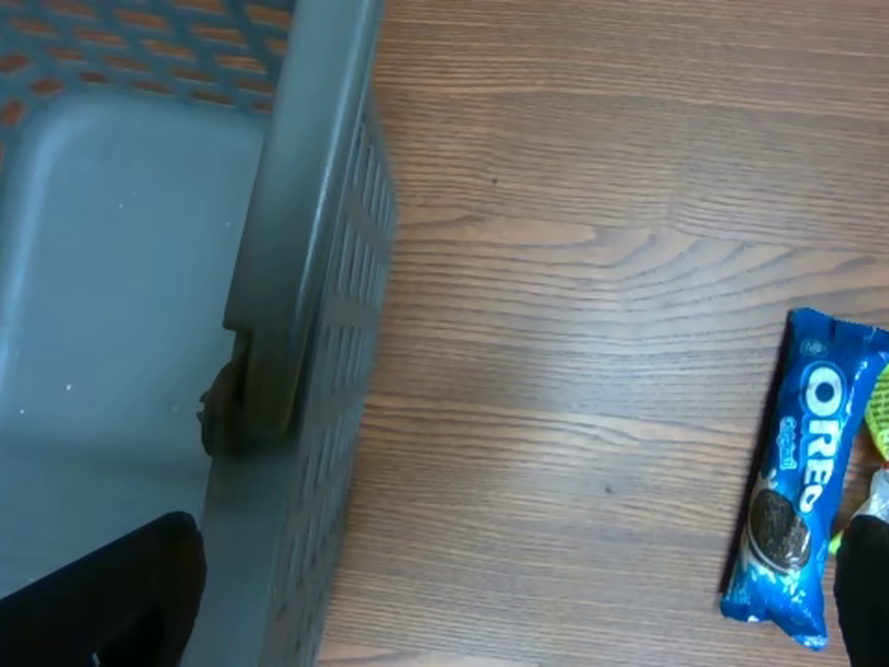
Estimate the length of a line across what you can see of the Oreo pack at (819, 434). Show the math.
Actual size ~ 18.7 cm
Opposite edges: (773, 619), (847, 323)
Size in the image = sqrt((847 - 773)**2 + (619 - 323)**2) = 305 px
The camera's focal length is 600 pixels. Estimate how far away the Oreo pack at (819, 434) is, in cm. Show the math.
Depth = focal length * actual size / size in the image = 600 * 18.7 / 305 = 36.8 cm
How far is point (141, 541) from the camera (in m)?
0.081
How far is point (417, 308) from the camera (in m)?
0.388
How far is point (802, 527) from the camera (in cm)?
35.4
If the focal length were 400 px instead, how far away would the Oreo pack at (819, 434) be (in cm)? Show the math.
Depth = focal length * actual size / size in the image = 400 * 18.7 / 305 = 24.5 cm
